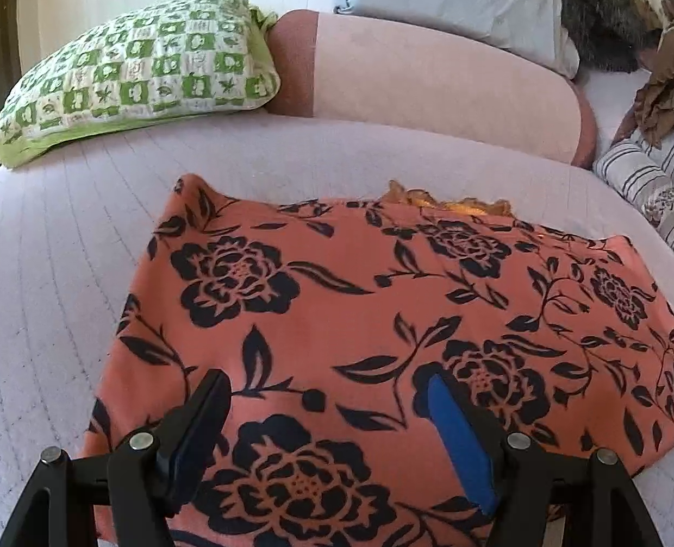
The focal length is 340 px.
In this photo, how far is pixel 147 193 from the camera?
297 mm

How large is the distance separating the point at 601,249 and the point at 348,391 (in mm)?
343

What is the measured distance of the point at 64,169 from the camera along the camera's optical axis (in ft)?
1.124

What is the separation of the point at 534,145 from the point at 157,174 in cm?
73.1

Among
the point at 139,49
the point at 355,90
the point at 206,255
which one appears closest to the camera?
the point at 206,255

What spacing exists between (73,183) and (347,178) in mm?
342

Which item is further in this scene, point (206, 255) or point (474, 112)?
point (474, 112)

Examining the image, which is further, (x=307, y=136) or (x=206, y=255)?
(x=307, y=136)

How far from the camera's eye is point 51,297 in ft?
0.597

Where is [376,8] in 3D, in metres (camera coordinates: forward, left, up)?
(0.554, -0.090, 0.574)

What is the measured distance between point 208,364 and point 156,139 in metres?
0.411

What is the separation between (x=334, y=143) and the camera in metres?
0.444

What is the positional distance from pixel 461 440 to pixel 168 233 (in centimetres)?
19.9

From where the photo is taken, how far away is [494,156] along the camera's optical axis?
0.522m

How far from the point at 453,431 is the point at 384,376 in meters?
0.068

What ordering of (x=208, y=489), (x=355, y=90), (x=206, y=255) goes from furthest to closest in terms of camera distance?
1. (x=355, y=90)
2. (x=206, y=255)
3. (x=208, y=489)

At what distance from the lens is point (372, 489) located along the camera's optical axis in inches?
4.52

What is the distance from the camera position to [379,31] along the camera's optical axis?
1.728 feet

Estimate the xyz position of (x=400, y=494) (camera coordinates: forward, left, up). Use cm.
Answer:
(11.3, -2.7, -9.0)

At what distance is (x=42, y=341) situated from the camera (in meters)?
0.154

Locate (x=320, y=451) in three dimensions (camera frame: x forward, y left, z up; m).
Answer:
(0.126, 0.007, -0.075)

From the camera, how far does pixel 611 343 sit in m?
0.184

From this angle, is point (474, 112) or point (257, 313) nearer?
point (257, 313)
